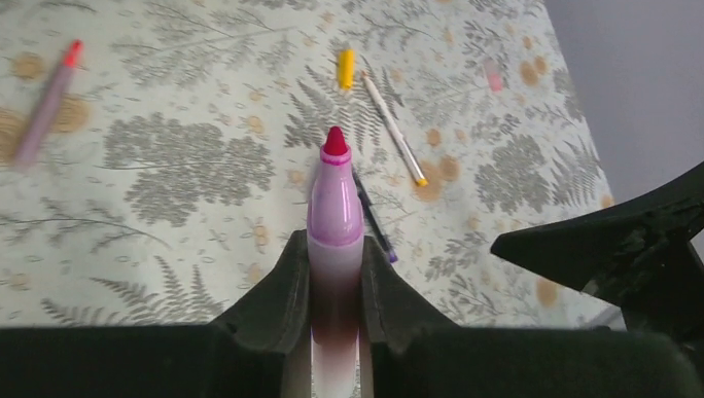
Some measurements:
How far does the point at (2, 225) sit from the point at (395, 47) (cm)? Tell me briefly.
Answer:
Roughly 39.6 centimetres.
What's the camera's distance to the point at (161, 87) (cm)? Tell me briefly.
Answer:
Roughly 34.5 centimetres from the viewpoint.
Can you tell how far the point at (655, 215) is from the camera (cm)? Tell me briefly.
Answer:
It's roughly 21.1 centimetres from the lens.
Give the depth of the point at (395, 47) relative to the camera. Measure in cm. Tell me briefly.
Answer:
Somewhere near 49.5 centimetres.
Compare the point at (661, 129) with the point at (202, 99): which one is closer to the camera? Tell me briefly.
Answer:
It's the point at (202, 99).
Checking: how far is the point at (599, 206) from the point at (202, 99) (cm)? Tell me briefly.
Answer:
Roughly 58.1 centimetres in a straight line.
